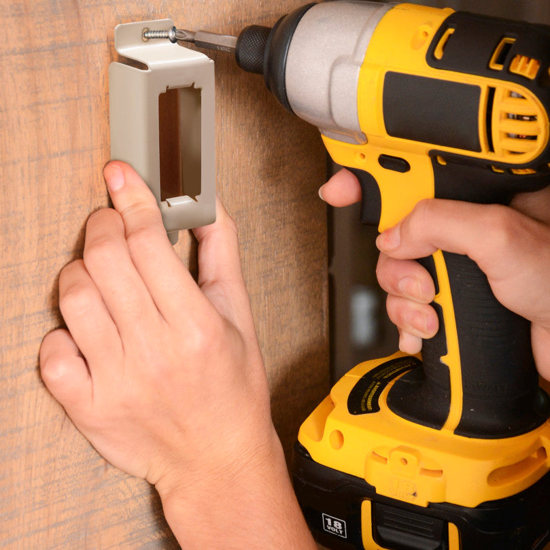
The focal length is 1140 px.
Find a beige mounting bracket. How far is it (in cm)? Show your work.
Pixel: (166, 121)
Edge pixels: (141, 23), (190, 227)
Size in the image = √((190 − 141)² + (227 − 23)²) = 210 px
Physical size ≈ 9.1 cm
Distance = focal length × physical size ÷ size in the image = 1140 × 9.1 ÷ 210 = 49.4 cm
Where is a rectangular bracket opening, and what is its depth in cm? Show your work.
Pixel: (179, 143)
Edge pixels: (178, 196), (181, 88)
Size in the image = √((181 − 178)² + (196 − 88)²) = 108 px
Physical size ≈ 5.0 cm
Distance = focal length × physical size ÷ size in the image = 1140 × 5.0 ÷ 108 = 52.8 cm
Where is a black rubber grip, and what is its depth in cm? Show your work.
Pixel: (252, 48)
Edge pixels: (247, 71), (256, 25)
Size in the image = √((256 − 247)² + (71 − 25)²) = 47 px
Physical size ≈ 2.2 cm
Distance = focal length × physical size ÷ size in the image = 1140 × 2.2 ÷ 47 = 53.4 cm
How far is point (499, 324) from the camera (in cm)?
56.0
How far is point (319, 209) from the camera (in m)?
0.63
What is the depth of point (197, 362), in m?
0.49
